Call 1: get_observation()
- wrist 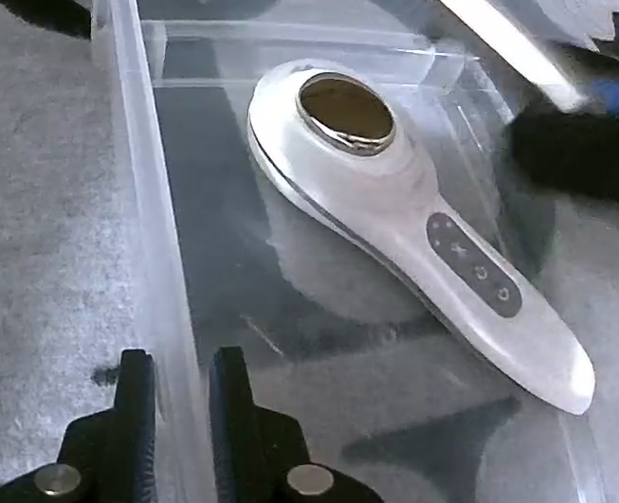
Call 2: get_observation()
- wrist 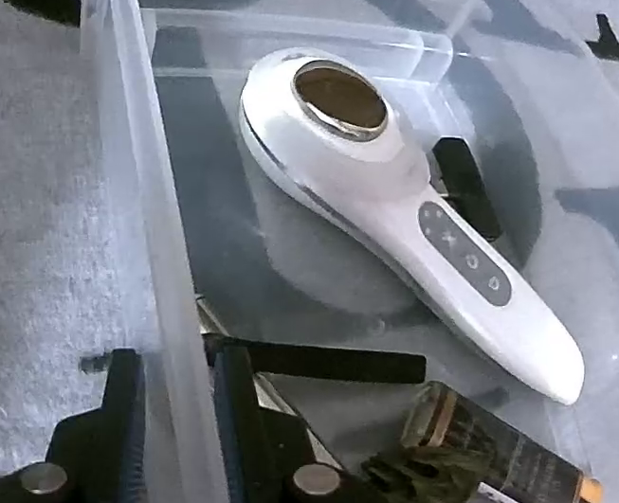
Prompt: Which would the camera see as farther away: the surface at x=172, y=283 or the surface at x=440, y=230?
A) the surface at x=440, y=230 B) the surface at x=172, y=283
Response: A

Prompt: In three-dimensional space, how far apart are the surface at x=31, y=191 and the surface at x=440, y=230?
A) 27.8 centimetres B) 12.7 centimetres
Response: B

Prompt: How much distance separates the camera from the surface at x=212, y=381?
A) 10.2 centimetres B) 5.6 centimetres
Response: A

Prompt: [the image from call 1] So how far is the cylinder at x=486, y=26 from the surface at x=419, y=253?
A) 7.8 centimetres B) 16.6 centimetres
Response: A

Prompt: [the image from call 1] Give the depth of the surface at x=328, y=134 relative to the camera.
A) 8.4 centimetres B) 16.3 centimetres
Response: B

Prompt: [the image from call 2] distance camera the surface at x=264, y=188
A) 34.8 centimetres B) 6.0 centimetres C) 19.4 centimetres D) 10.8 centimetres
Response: C

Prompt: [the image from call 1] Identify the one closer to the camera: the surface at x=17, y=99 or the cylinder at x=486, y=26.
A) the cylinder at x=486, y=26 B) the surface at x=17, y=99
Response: A

